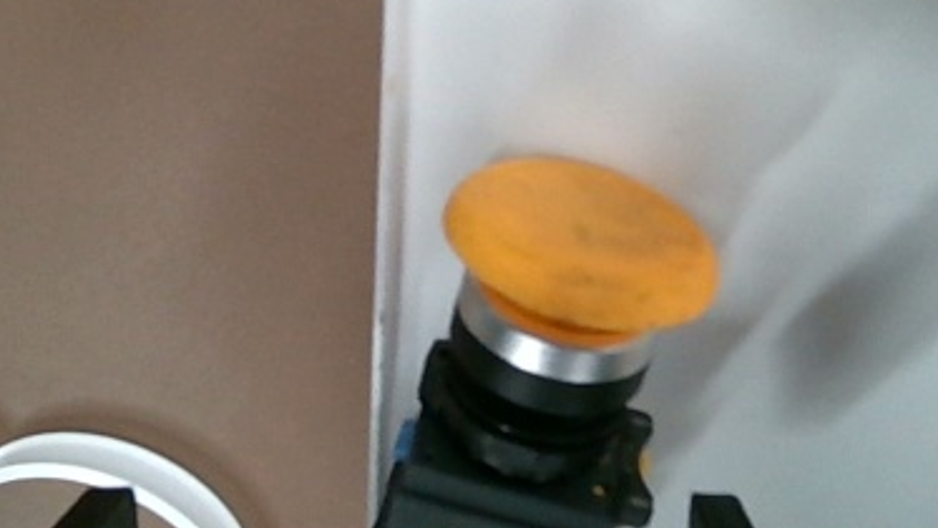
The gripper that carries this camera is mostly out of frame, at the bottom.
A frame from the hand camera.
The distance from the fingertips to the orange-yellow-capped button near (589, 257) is 5 centimetres.
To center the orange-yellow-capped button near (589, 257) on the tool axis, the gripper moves 3 centimetres right and 4 centimetres up.
